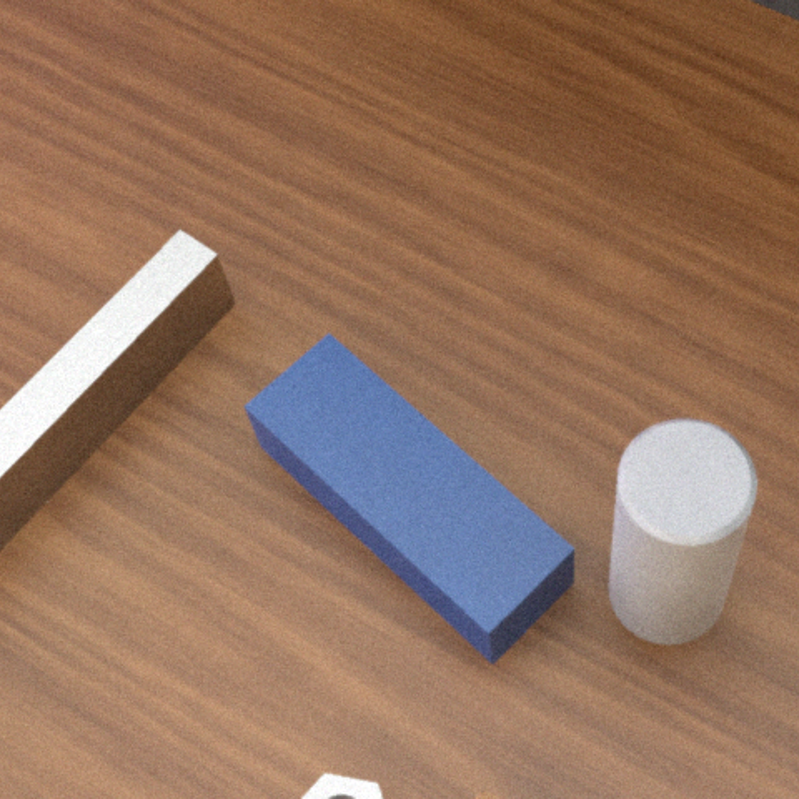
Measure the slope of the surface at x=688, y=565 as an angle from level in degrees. approx. 90 deg
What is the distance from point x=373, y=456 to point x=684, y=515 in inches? approx. 2.7 inches
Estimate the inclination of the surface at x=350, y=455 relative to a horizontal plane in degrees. approx. 0 deg
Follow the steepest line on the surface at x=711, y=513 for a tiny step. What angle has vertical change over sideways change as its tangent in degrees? approx. 0 deg
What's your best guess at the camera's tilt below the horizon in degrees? approx. 62 deg
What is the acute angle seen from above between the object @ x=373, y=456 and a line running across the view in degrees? approx. 46 deg
